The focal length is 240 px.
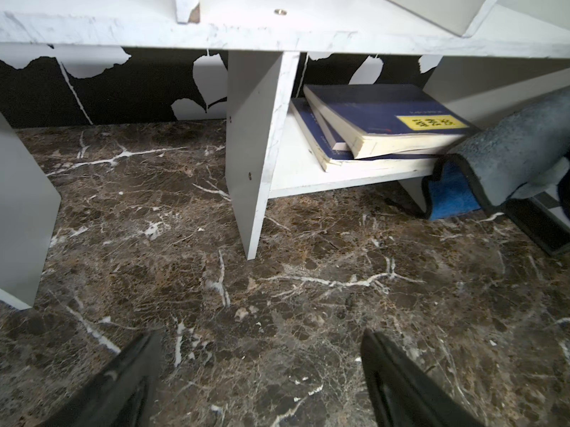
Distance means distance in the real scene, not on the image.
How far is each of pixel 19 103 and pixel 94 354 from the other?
429 millimetres

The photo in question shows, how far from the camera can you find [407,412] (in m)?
0.074

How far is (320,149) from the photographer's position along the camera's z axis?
0.852 feet

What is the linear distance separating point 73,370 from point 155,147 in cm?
31.5

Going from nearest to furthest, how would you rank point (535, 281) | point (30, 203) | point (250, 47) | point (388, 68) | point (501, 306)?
point (250, 47)
point (30, 203)
point (501, 306)
point (535, 281)
point (388, 68)

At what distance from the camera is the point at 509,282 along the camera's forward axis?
38.0 cm

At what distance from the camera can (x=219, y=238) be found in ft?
1.054

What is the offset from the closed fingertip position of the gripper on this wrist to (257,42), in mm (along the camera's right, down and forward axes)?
(-5, -132, 27)

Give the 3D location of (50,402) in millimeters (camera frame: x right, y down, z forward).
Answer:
(-205, 155, 192)

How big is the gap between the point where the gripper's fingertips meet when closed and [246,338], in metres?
0.183

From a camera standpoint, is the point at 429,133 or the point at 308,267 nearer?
the point at 429,133

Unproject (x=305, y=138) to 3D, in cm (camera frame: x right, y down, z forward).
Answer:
(2.2, -8.4, 28.5)

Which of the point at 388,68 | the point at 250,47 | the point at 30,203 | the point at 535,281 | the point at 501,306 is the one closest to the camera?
the point at 250,47

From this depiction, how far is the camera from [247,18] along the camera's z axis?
122 mm

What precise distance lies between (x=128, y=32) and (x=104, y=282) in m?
0.257

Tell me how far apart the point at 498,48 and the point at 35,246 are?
1.508 feet

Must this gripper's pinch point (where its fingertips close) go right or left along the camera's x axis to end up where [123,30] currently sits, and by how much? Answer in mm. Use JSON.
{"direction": "left", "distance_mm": 62}

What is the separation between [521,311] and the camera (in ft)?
1.164

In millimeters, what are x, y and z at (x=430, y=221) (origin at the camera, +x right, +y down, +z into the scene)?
(238, 12, 424)

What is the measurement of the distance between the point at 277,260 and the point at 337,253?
88 millimetres

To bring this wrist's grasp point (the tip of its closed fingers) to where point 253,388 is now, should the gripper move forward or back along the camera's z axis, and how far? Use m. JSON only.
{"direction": "forward", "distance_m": 0.138}

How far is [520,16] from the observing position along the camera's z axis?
26.5 centimetres

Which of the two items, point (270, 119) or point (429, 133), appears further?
point (429, 133)

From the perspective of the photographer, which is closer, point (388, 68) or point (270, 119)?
point (270, 119)

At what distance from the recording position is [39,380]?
19.8 cm

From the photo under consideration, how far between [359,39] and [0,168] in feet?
1.069

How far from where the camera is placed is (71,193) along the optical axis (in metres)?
0.313
